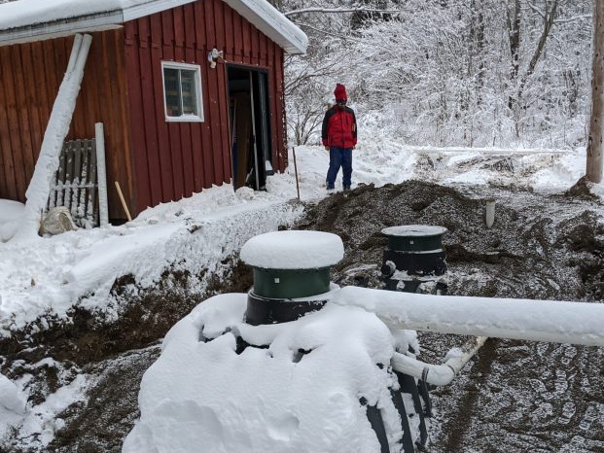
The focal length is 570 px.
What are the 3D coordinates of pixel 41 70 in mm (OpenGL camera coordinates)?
(-3571, 2134, -8210)

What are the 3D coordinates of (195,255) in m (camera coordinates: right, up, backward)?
(-1.29, -0.35, -7.00)

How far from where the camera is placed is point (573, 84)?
19047 mm

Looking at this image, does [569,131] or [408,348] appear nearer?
[408,348]

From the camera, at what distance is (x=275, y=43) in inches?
421

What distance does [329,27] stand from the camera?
21802 millimetres

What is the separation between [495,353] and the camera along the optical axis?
5.12 m

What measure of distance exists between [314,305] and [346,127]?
6.50m

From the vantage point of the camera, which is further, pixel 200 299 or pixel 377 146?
pixel 377 146

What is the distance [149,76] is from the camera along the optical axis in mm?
7933

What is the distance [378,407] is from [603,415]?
6.37 ft

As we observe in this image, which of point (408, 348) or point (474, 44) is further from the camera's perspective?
point (474, 44)

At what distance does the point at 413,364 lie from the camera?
11.4 ft

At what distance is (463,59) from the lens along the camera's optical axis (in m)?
18.8

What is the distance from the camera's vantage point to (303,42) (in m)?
10.6

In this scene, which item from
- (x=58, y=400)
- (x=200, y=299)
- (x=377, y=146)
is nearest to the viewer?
(x=58, y=400)

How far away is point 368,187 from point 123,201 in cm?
396

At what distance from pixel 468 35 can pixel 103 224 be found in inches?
601

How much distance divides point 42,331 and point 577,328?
435 centimetres

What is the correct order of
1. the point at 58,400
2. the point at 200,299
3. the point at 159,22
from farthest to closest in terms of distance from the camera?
1. the point at 159,22
2. the point at 200,299
3. the point at 58,400

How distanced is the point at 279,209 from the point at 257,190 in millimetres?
1989

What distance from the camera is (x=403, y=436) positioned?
138 inches

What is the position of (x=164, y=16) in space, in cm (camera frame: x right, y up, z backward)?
(-188, 290, -820)
